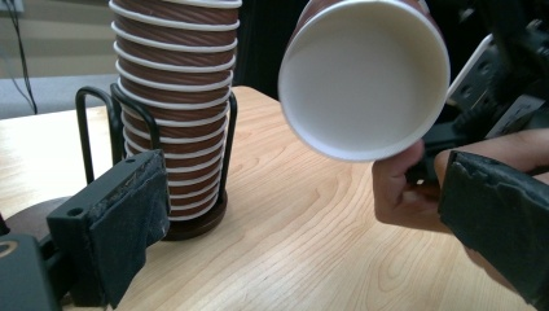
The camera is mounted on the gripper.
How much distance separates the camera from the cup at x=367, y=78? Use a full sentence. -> The range from the camera to the cup at x=367, y=78 is 129 mm.
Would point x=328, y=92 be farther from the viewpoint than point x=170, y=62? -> No
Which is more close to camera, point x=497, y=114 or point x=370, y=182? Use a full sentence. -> Of point x=497, y=114 and point x=370, y=182, the shallower in depth is point x=497, y=114.
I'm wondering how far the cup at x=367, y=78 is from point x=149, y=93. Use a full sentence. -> Measured in 3D, the distance from point x=149, y=93 to the cup at x=367, y=78 is 147 mm.
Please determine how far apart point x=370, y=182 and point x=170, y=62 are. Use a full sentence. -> The estimated distance from point x=170, y=62 to point x=370, y=182 is 339 mm.
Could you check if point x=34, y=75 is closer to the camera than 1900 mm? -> Yes
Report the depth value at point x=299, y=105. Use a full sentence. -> Along the camera's viewing axis, point x=299, y=105 is 133 mm out.
